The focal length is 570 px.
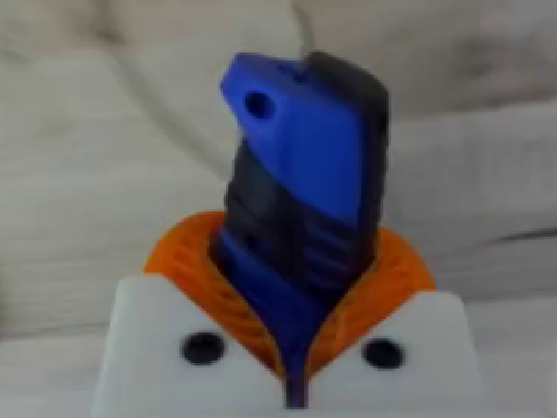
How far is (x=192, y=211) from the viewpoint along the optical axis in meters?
0.259

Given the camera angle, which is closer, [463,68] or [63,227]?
[463,68]

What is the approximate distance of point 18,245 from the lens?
0.909 feet

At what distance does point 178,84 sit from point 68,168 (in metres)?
0.066

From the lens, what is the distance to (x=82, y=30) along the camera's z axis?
0.222m

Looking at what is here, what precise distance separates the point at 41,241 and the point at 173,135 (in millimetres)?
89

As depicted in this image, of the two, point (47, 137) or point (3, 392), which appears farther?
point (3, 392)

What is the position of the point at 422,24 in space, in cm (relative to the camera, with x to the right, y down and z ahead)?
(5.3, -6.8, 21.1)

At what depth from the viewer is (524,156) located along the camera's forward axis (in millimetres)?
234

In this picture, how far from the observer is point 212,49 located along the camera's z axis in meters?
0.222

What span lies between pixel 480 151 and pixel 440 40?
5.0cm

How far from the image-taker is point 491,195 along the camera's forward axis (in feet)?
0.801

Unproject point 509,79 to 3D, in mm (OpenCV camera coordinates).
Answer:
(88, -50, 219)

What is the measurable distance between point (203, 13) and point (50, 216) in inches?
4.74

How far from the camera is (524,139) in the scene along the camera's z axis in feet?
0.756

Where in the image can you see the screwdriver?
(305, 165)

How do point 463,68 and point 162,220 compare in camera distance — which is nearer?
point 463,68

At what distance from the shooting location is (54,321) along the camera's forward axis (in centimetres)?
29.8
